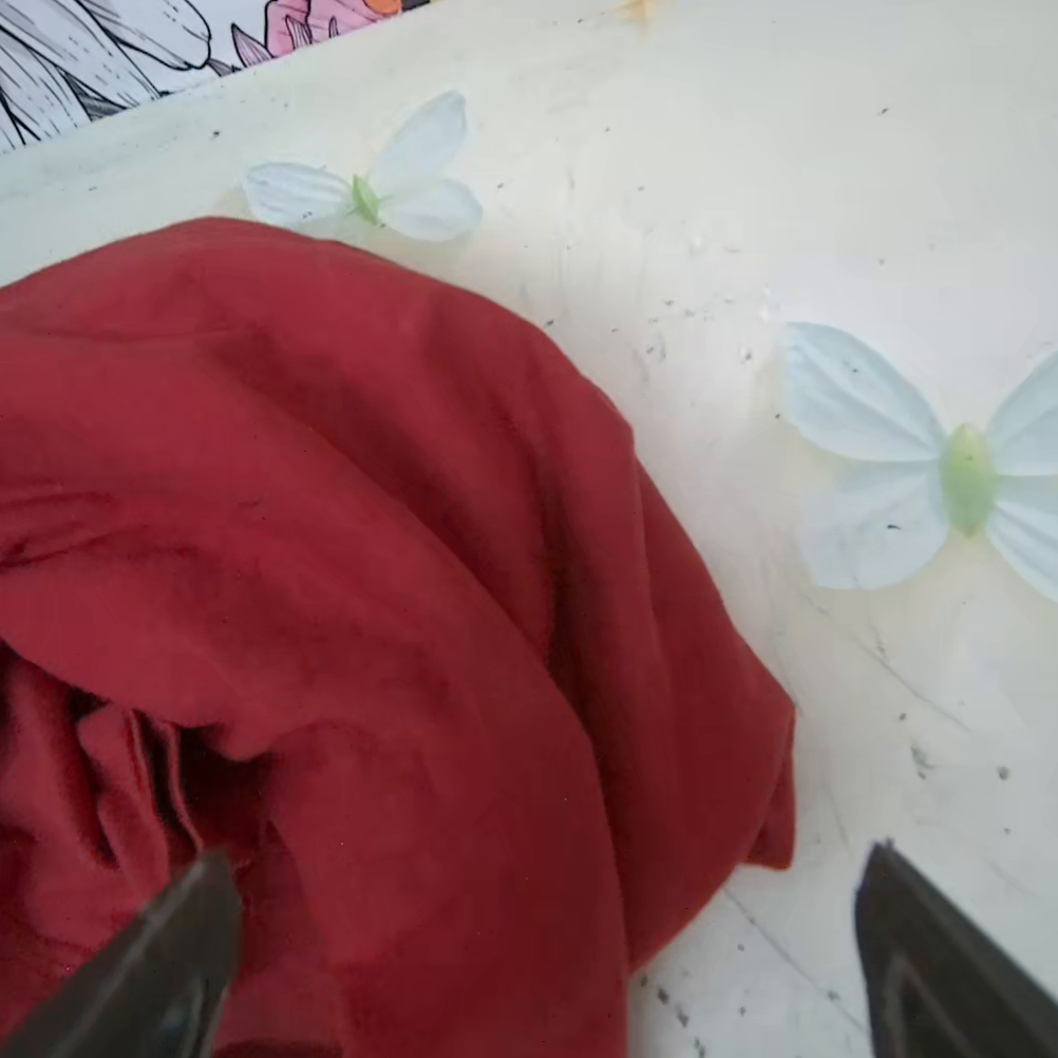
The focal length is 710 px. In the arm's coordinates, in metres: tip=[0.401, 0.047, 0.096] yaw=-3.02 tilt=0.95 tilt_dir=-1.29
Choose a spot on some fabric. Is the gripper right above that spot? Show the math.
Fabric: at (244, 550)
Spot straight below the gripper: (597, 881)
Error right in the picture ≈ -0.081 m
Error up in the picture ≈ 0.067 m
Picture right, in the arm's axes = (cos(yaw), sin(yaw)) = (cos(-3.02), sin(-3.02)) = (-0.993, -0.121)
Picture up, in the arm's axes = (-sin(yaw), cos(yaw)) = (0.121, -0.993)
Move = error right × picture right + error up × picture up = -0.081 × (-0.993, -0.121) + 0.067 × (0.121, -0.993) = (0.089, -0.057) m
New position = tip + move = (0.401, 0.047) + (0.089, -0.057) = (0.490, -0.010) m
Distance to move = √(0.089² + (-0.057)²) = 0.106 m
Lined up (within 0.02 m)? 0.106 ≥ 0.02, so no
